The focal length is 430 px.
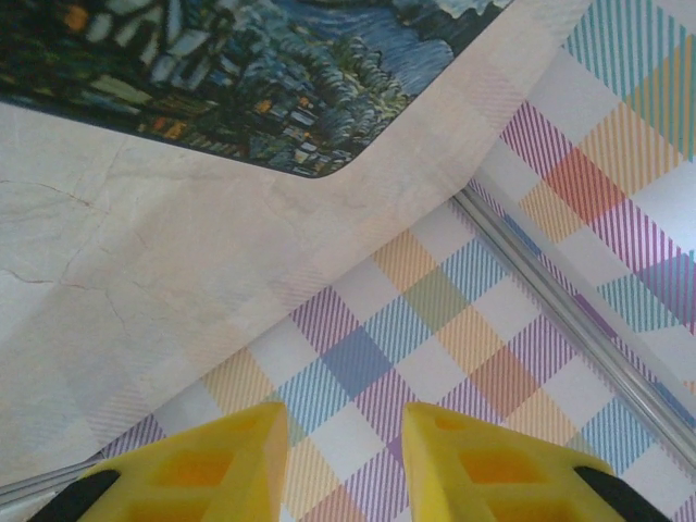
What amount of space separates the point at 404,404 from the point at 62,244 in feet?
1.961

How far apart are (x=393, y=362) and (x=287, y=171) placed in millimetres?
640

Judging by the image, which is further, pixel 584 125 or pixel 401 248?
pixel 401 248

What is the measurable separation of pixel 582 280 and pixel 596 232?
114mm

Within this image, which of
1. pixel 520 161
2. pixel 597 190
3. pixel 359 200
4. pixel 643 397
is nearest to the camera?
pixel 359 200

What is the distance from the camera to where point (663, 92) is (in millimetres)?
392

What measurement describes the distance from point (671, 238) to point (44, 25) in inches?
23.52

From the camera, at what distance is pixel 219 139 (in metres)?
0.077

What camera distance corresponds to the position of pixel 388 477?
65.8 centimetres

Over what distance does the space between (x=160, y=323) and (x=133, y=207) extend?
6.75 inches

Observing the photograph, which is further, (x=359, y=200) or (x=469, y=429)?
(x=359, y=200)

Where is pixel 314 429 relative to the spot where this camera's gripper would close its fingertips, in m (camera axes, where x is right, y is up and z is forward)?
(-0.043, -0.229, 0.582)

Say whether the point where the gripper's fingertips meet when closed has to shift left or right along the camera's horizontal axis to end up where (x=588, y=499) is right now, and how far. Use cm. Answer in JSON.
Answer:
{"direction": "right", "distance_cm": 3.2}

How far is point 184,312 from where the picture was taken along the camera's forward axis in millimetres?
362

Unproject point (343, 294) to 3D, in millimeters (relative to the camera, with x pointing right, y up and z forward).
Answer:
(2, -55, 736)

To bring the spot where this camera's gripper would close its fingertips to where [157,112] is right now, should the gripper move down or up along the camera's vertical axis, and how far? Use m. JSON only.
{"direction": "up", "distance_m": 0.057}

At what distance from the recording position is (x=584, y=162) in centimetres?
51.6

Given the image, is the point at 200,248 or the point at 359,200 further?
the point at 359,200

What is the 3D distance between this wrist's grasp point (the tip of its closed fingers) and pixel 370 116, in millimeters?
74

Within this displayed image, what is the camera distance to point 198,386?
682 millimetres

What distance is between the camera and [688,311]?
52.6cm

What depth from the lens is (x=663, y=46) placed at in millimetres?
370

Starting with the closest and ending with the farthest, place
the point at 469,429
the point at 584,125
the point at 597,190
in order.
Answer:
the point at 469,429
the point at 584,125
the point at 597,190

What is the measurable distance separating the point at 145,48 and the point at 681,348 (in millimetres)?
734

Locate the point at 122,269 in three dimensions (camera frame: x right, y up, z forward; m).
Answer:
(-0.125, -0.004, 0.242)

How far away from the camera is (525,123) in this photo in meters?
0.555

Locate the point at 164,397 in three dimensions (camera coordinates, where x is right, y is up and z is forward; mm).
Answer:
(-240, -183, 576)
